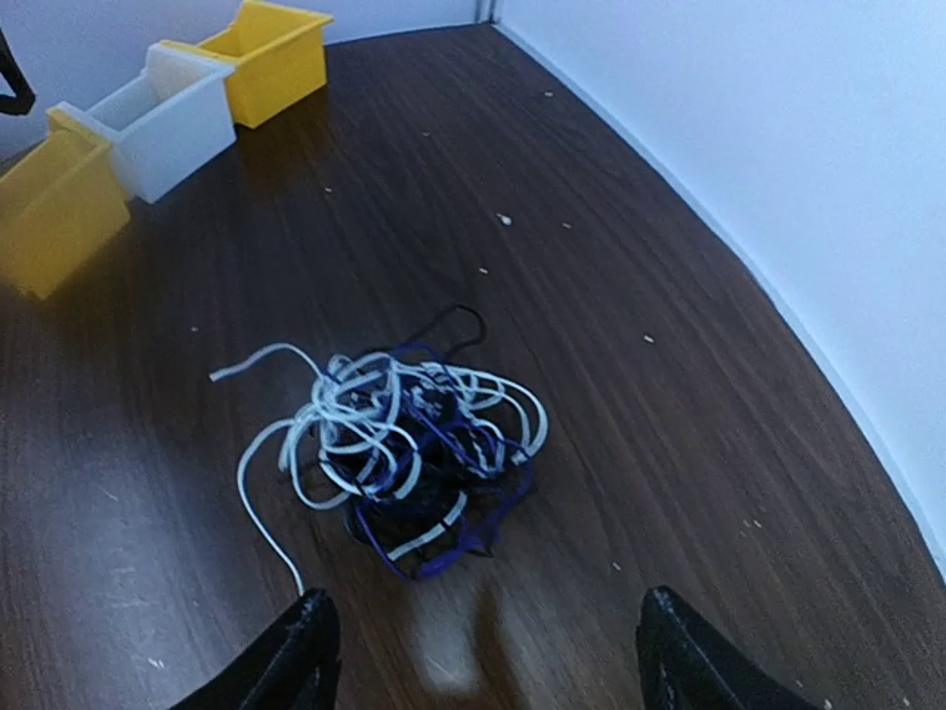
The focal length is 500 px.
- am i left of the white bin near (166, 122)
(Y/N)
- N
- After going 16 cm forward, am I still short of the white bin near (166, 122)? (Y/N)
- Y
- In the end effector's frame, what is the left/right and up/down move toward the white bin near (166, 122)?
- 24.6 cm left; 12.6 cm up
